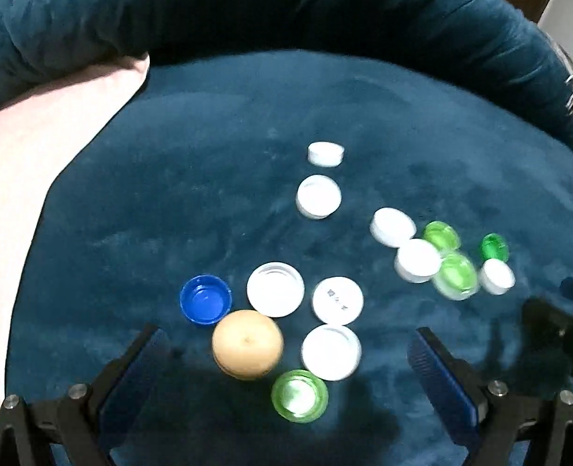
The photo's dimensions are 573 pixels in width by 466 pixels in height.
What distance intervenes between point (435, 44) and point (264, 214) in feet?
1.459

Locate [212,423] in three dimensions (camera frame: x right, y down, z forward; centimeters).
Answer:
(-4.2, 10.4, 13.0)

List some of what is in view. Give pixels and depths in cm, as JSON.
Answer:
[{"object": "dark blue plush cushion", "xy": [222, 170], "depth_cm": 22.9}, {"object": "pale green cap", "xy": [299, 395], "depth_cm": 13.8}, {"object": "blue cap", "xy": [205, 300], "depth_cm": 16.2}, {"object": "tan cap", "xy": [248, 350], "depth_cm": 13.9}]

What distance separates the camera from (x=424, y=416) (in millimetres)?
139

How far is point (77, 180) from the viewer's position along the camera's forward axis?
0.205 metres

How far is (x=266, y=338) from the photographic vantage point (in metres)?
0.144

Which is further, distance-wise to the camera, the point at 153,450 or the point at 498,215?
the point at 498,215

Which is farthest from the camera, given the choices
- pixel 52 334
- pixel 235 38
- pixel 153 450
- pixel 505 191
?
pixel 235 38

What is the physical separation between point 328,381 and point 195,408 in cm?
7.8

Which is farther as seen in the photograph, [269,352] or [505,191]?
[505,191]

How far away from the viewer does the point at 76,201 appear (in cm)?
19.3

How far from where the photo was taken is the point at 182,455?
11.7 centimetres

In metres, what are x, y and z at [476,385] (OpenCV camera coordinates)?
(0.057, 0.045, 0.063)

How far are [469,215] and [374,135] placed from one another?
13.0 cm

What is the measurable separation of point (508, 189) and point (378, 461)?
0.334m

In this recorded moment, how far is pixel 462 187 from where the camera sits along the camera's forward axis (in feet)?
0.851

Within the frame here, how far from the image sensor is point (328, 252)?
19.1 cm

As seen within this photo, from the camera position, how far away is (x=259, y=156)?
0.247m
